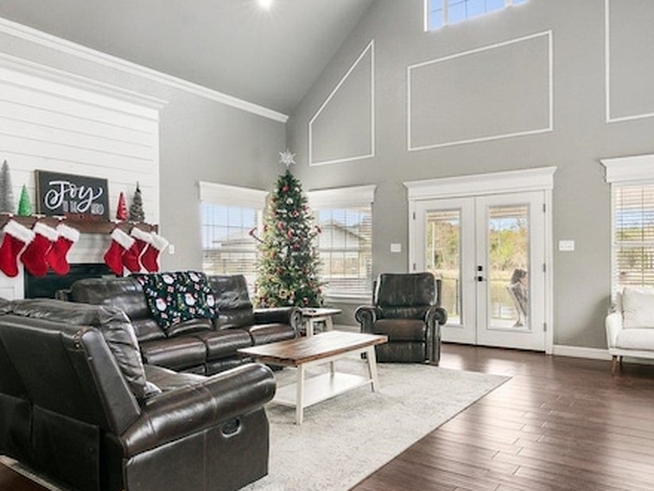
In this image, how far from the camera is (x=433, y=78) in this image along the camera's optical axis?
23.4 feet

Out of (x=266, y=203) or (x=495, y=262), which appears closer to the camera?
(x=495, y=262)

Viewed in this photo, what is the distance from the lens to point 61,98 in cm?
600

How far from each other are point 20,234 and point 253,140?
12.9ft

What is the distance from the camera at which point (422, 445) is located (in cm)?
316

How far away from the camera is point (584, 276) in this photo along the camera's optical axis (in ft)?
18.9

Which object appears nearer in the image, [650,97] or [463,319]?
[650,97]

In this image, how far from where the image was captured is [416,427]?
3455mm

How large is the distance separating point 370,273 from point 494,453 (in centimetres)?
489

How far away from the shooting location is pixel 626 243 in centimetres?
550

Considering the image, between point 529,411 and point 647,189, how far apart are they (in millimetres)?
3238

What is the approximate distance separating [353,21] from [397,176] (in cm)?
259

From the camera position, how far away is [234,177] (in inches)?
315

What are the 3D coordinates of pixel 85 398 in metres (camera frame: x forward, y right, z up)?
(2.27, -1.05, -0.67)

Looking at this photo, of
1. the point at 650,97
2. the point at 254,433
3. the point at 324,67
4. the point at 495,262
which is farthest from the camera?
the point at 324,67

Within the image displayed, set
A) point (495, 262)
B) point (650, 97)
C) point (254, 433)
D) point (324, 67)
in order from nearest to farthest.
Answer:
1. point (254, 433)
2. point (650, 97)
3. point (495, 262)
4. point (324, 67)

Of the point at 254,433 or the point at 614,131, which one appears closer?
the point at 254,433

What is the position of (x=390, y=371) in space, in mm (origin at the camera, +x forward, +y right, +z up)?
(5186, 679, -1337)

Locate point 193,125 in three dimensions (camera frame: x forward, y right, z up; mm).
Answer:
(7483, -1897, 1721)

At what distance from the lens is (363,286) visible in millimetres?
7876

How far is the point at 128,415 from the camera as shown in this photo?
2.21 m

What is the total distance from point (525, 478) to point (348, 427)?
1.30 m

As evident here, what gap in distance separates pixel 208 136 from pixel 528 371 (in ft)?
18.2
